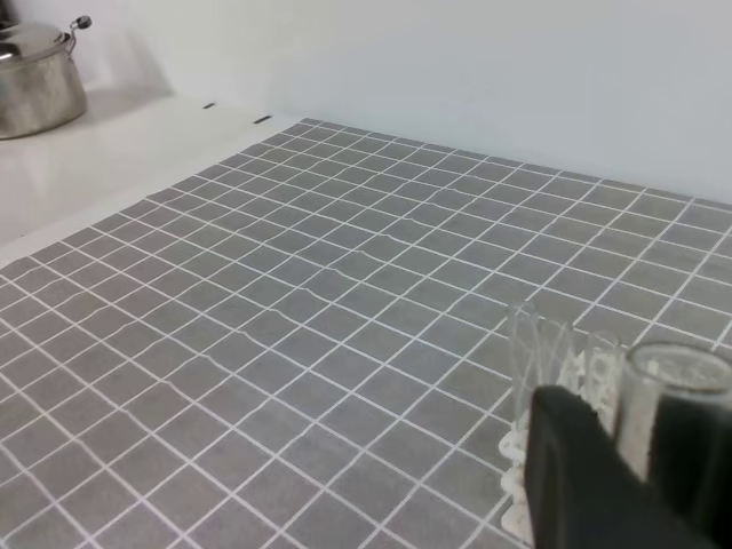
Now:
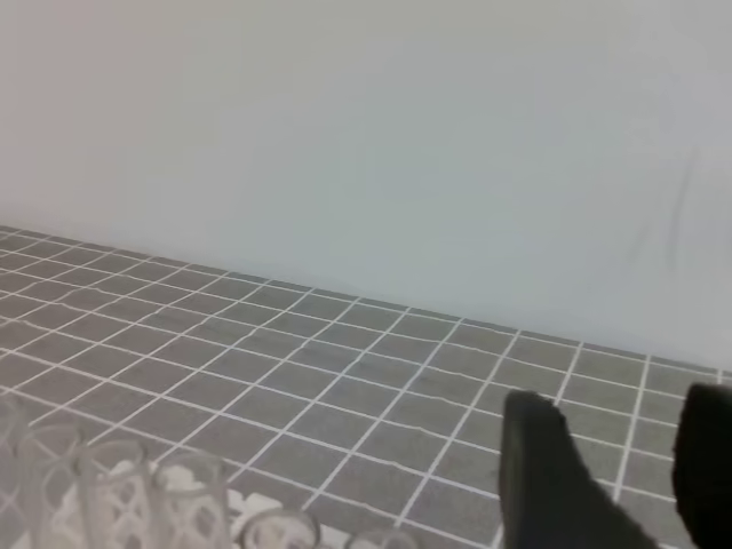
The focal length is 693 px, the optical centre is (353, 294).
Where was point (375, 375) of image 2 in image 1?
[726, 276]
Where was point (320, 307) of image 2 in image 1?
[657, 207]
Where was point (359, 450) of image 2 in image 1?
[722, 341]
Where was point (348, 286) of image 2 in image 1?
[683, 186]
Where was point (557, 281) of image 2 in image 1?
out of view
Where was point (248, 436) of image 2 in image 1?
[625, 325]
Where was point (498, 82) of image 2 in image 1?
out of view
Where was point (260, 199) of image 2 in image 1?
[600, 107]
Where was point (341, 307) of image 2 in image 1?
[678, 207]
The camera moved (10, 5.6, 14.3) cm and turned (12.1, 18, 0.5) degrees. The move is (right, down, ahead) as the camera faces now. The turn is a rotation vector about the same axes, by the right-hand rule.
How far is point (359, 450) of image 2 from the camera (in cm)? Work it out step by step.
Same point in image 1: (722, 341)
Lens distortion: small
Without the rotation = (722, 341) rotated by (-12.1, -18, -0.5) degrees = (484, 478)
Parallax in x = 484 - 359 = 125 px
Pixels from centre = 484 - 353 = 131 px
Depth = (focal length · move right - pixels from centre · move ahead) / parallax = (693 · 10 - 131 · 14.3) / 125 = (6930 - 1873.3) / 125 = 5056.7 / 125 = 40.5 cm
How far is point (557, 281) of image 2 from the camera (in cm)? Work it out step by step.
Same point in image 1: out of view, so can't triangulate
Estimated depth ≈ 54.4 cm
